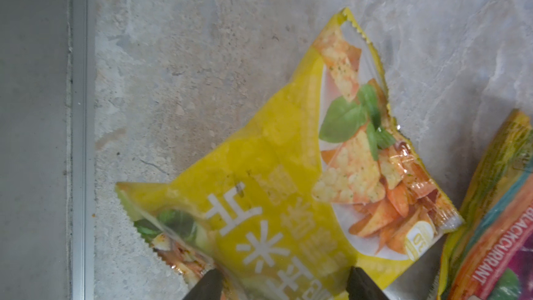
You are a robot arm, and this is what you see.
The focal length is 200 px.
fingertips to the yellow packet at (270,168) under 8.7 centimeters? yes
